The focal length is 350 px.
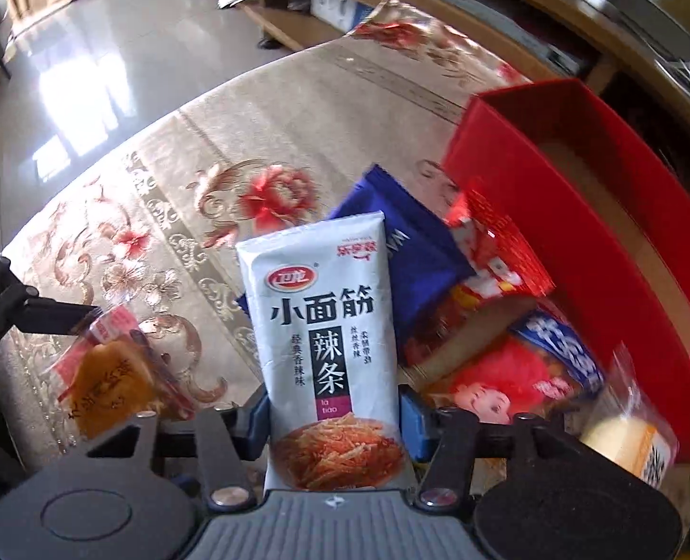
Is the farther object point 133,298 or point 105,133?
point 105,133

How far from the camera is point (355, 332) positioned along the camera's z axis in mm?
120

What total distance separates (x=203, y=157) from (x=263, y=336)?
0.519ft

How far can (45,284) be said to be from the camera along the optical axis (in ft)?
0.555

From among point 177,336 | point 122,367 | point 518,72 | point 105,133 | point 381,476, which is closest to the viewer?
point 381,476

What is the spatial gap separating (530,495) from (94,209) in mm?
265

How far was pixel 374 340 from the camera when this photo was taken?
0.120 meters

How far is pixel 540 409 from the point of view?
0.133 metres

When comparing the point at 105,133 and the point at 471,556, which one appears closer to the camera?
the point at 471,556

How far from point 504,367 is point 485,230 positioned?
0.275ft

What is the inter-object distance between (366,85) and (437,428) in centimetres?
28.1

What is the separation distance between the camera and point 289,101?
0.253 meters

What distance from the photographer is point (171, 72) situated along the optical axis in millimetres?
736

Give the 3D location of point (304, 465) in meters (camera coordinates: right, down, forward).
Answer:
(-0.013, 0.062, 0.106)

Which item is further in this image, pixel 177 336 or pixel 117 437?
pixel 177 336

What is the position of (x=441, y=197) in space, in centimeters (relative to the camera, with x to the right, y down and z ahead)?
(6.4, -5.6, 22.9)

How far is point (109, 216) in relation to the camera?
19.3 cm

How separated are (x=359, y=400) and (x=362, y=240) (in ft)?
0.183

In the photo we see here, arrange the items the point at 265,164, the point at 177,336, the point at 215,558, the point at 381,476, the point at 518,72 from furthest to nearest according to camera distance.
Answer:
the point at 518,72 > the point at 265,164 > the point at 177,336 > the point at 381,476 > the point at 215,558

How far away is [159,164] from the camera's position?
0.701 feet

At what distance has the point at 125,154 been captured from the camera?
0.216m

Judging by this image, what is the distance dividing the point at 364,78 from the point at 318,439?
290 millimetres

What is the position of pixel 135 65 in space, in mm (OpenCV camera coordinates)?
(-607, -655, 778)
